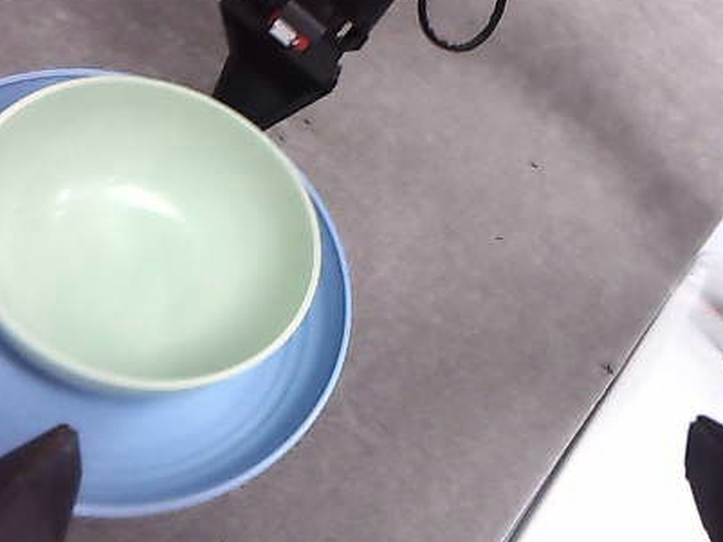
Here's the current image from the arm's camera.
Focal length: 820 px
The spot at <574, 188> and the bowl located at <130, 222> sit about 32.8 cm from each other.
In terms of distance to the camera, between the bowl located at <130, 222> and the spot at <574, 188> the larger belongs to the spot at <574, 188>.
In the real scene, the spot at <300, 407> and the spot at <336, 301> are separated by 5.8 cm, point to point.
The Euclidean distance from the spot at <570, 135> to the spot at <271, 292> measures 33.0 cm.
